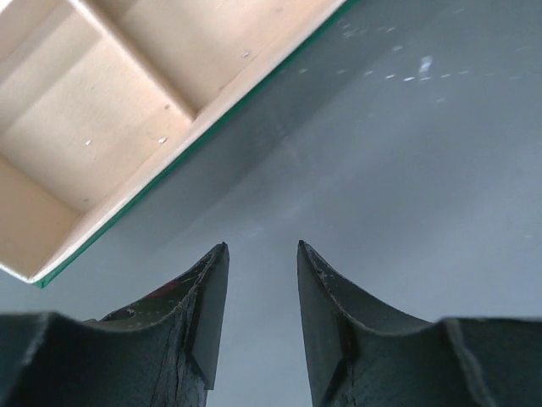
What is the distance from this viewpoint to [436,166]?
20.8cm

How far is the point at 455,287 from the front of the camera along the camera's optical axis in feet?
0.823

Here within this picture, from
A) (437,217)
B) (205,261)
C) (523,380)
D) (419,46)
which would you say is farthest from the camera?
(437,217)

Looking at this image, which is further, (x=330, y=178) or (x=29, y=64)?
(x=330, y=178)

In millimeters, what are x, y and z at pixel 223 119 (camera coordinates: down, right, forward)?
(-45, -25, 172)

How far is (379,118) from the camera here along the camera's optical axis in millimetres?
188

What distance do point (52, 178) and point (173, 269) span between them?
0.081 metres

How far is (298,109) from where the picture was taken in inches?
7.01

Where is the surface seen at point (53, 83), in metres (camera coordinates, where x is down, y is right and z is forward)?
(-0.057, -0.100, 0.152)

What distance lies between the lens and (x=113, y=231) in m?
0.185

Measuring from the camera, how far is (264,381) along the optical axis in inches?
9.85

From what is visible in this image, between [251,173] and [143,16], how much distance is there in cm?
9.1

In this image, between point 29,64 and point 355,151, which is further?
point 355,151

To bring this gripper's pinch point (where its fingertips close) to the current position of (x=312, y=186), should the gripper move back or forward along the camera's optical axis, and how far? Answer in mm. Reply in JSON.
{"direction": "forward", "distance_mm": 48}

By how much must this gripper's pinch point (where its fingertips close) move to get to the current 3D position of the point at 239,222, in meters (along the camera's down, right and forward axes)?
(-0.011, -0.015, 0.048)

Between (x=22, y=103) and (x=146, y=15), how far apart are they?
70 mm

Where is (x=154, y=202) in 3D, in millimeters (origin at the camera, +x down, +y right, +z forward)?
(-2, -64, 182)

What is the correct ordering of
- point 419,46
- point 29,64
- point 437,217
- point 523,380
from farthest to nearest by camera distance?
point 437,217, point 419,46, point 29,64, point 523,380

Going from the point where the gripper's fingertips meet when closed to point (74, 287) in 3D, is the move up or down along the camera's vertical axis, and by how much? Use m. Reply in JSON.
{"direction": "down", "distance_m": 0.027}

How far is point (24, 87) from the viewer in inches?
5.90

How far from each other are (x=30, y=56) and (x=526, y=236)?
0.326 meters

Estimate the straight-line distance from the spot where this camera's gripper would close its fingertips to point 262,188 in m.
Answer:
0.052

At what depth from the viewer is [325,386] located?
0.264 feet

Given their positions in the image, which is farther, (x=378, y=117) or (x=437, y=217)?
(x=437, y=217)

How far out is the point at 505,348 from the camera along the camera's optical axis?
0.105ft

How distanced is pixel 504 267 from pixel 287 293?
17.2cm

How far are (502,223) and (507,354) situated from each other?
9.82 inches
